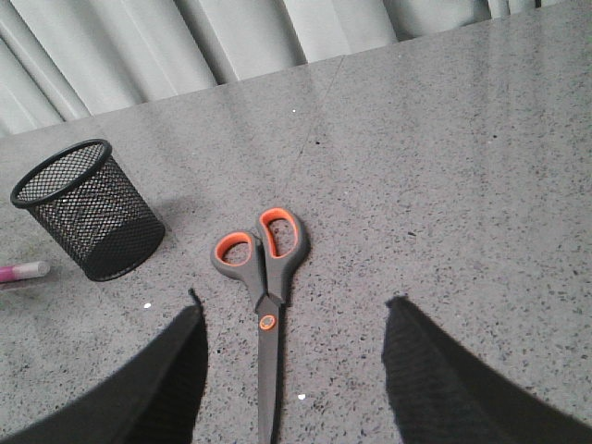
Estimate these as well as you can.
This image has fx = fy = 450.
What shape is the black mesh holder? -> It is roughly a cylinder with a round open top.
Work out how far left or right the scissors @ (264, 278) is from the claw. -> left 0.023 m
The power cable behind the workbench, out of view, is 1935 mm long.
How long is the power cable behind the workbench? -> The power cable is 1935 mm long.
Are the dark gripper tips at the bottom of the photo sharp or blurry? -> Blurry
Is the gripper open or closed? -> Open
